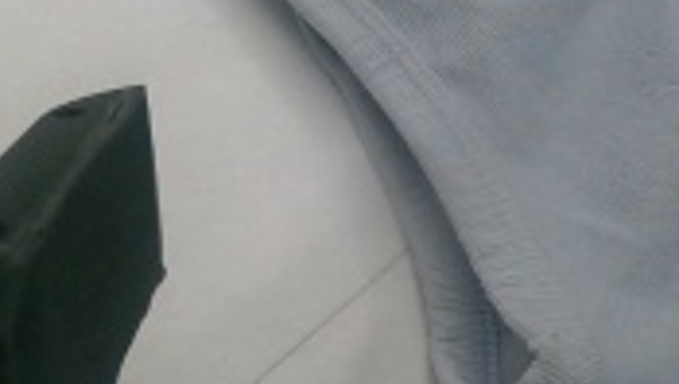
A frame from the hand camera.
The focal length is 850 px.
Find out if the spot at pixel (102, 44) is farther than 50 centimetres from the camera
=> No
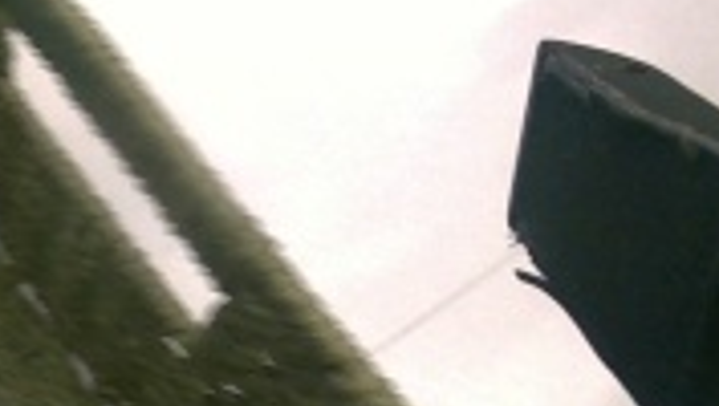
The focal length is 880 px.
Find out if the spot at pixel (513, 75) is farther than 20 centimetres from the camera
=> Yes
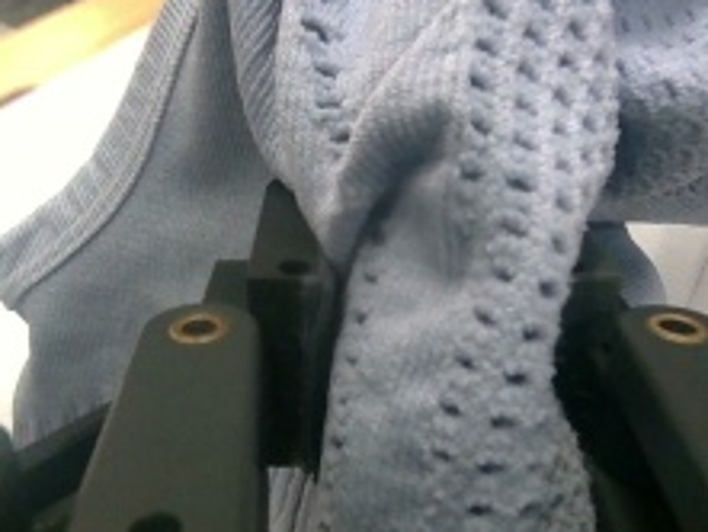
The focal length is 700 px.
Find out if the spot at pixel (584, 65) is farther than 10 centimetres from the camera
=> No
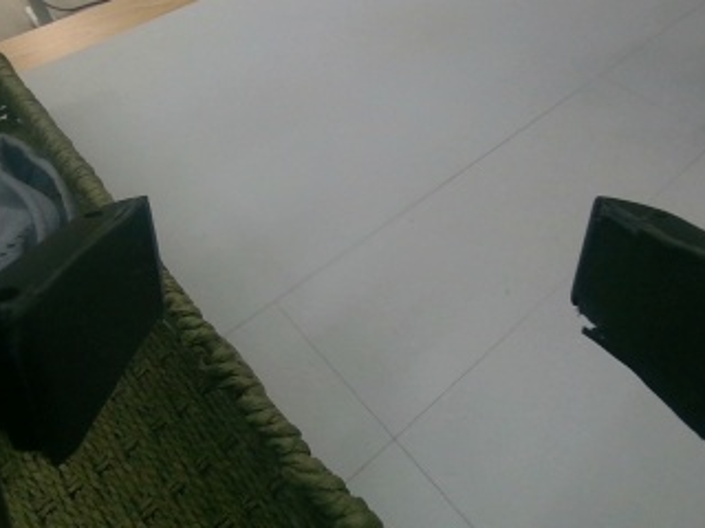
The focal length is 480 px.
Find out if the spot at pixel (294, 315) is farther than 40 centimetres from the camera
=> No
